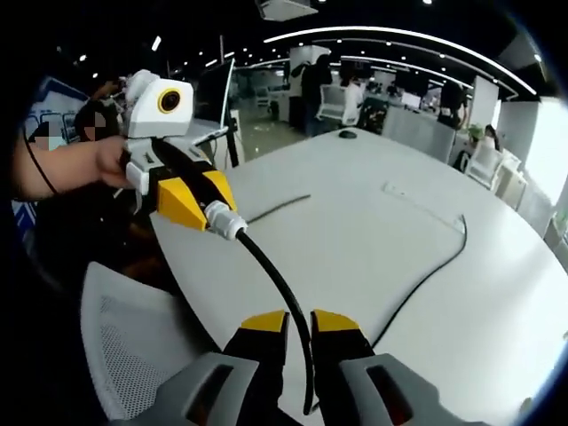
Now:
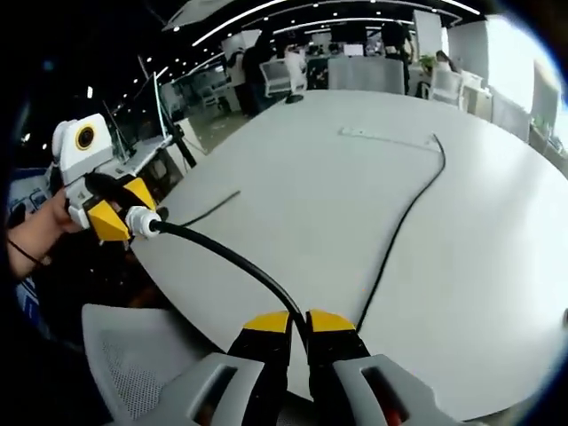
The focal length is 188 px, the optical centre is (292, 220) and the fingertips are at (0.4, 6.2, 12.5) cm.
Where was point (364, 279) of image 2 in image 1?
[375, 322]
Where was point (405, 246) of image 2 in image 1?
[413, 308]
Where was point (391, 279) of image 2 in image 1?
[396, 331]
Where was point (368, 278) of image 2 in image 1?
[378, 323]
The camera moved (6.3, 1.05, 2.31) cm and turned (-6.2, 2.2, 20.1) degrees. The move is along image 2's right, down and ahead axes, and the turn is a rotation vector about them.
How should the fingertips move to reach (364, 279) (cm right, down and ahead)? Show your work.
Match in image 1: (375, 322)
Lens distortion: too large to triangulate
Estimated depth ≈ 23.6 cm
Right of the camera ≈ 9.8 cm
Down from the camera ≈ 8.0 cm
From the fingertips = (right, down, depth) − fingertips = (9.8, 8.0, 23.6) − (0.4, 6.2, 12.5) = (9.4, 1.8, 11.1) cm
Would the fingertips close on that exact spot? no
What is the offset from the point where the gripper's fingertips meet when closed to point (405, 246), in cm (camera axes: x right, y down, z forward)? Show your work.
Match in image 1: (413, 308)
Lens distortion: too large to triangulate
Estimated depth ≈ 24.9 cm
Right of the camera ≈ 17.2 cm
Down from the camera ≈ 3.9 cm
From the fingertips = (right, down, depth) − fingertips = (17.2, 3.9, 24.9) − (0.4, 6.2, 12.5) = (16.8, -2.3, 12.4) cm
Would the fingertips close on that exact spot? no
